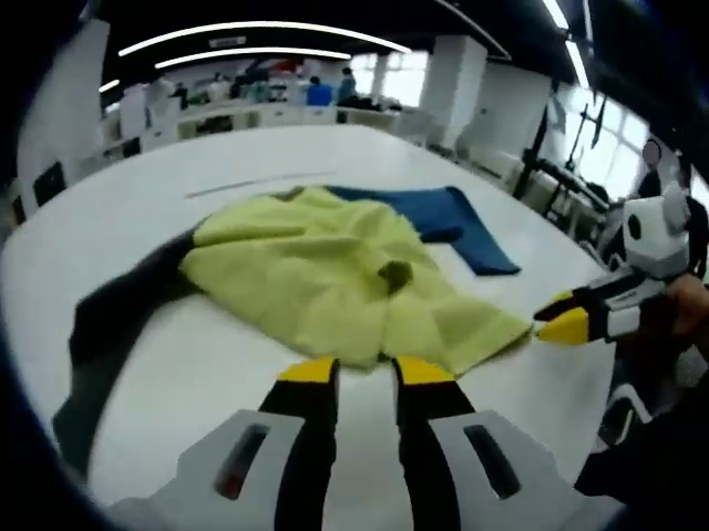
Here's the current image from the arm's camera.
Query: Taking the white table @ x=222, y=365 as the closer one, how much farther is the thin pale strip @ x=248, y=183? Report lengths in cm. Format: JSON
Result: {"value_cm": 22.0}
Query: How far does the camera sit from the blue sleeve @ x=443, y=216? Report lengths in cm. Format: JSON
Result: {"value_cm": 31.4}
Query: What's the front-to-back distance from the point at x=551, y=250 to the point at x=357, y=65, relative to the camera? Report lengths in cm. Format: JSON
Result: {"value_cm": 421.9}
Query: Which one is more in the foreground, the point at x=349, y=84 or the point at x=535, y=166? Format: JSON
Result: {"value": "point at x=535, y=166"}
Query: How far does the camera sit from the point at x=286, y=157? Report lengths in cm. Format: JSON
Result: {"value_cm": 47.4}
